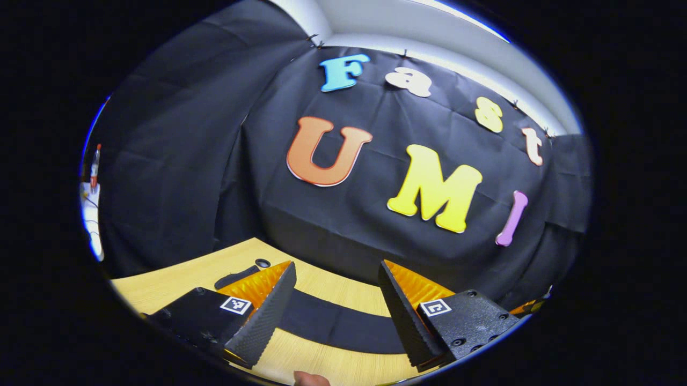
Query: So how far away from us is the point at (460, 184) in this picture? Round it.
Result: Relative to the camera, the point at (460, 184) sits at a depth of 57 centimeters.
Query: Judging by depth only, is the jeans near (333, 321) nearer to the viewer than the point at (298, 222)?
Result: yes
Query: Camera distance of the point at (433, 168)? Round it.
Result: Along the camera's viewing axis, the point at (433, 168) is 59 centimeters out.
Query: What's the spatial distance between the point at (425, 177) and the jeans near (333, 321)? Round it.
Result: Measured point to point, the point at (425, 177) and the jeans near (333, 321) are 62 centimeters apart.
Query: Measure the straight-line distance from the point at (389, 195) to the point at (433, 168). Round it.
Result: The direct distance between the point at (389, 195) and the point at (433, 168) works out to 21 centimeters.
